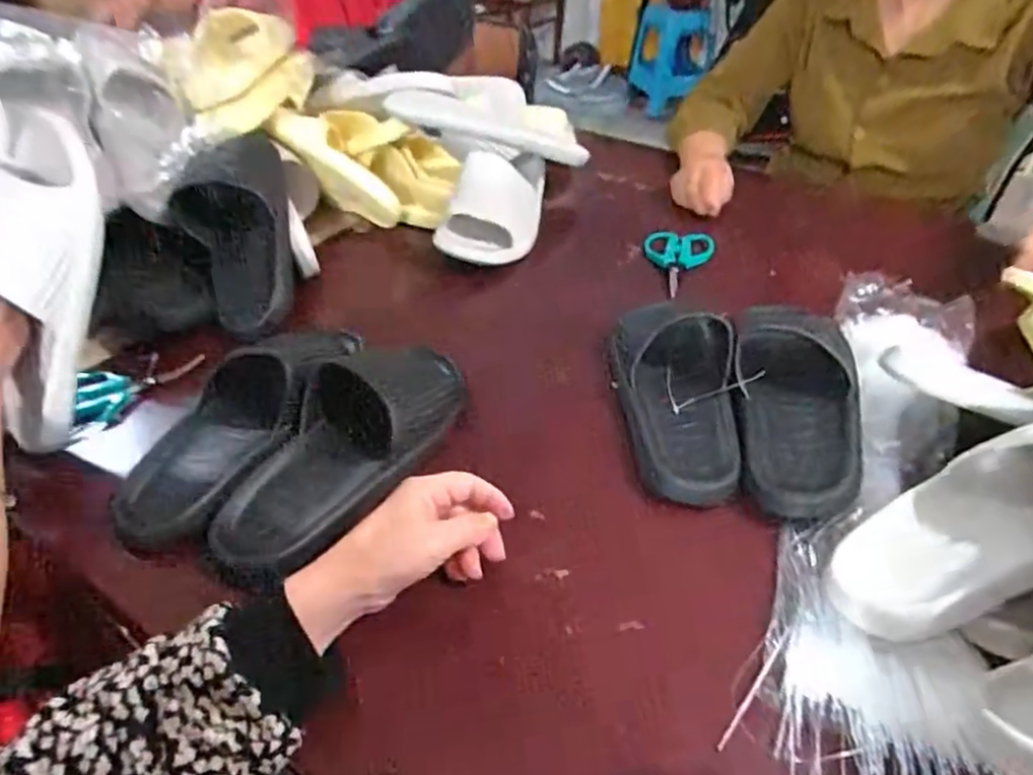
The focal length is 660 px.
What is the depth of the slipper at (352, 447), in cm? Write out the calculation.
Edge pixels: (420, 347), (264, 570)
Real span across the line of sight ≈ 22.2 cm
Apparent span = √((420 − 264)² + (570 − 347)²) = 272 px
Distance = focal length × real span / apparent span = 660 × 22.2 / 272 = 53.9 cm
